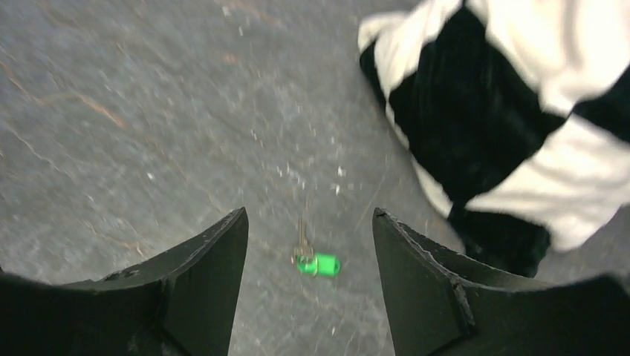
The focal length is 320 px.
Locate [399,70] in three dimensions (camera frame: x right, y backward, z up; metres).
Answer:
(0.096, -0.359, 0.121)

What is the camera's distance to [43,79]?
40.4cm

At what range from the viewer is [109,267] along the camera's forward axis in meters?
0.328

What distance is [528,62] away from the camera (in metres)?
0.270

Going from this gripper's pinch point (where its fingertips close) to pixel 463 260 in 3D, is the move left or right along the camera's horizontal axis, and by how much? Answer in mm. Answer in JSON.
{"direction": "right", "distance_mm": 42}

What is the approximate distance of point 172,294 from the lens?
70 millimetres

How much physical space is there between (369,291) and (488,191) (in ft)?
0.532

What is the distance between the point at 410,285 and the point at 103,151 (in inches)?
15.78

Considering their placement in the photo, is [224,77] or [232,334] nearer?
[232,334]

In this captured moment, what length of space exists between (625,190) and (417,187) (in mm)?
194

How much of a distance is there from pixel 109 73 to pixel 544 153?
507 mm

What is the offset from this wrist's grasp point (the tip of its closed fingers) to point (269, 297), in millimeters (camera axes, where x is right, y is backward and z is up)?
(-45, -188, -108)

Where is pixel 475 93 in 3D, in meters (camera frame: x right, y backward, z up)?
(0.152, -0.298, 0.080)

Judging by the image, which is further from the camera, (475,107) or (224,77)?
(224,77)

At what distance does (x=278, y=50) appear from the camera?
0.474 m

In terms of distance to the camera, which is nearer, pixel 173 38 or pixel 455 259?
pixel 455 259

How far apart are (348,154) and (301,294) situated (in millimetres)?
183

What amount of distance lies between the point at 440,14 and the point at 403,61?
57mm

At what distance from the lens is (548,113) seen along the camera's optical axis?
0.881 ft

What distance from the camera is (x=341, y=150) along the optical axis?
41.9 centimetres

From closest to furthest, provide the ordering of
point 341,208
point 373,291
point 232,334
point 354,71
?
point 232,334, point 373,291, point 341,208, point 354,71

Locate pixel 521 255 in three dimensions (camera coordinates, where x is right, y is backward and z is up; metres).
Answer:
(0.228, -0.350, -0.084)

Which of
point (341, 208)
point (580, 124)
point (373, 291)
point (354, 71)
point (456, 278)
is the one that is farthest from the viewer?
point (354, 71)

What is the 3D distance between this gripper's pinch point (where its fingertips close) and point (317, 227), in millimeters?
228

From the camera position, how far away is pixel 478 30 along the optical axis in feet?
0.963

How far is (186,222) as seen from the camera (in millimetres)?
357

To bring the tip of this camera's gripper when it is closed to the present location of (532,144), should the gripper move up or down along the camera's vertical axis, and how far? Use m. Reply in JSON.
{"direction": "up", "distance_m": 0.047}
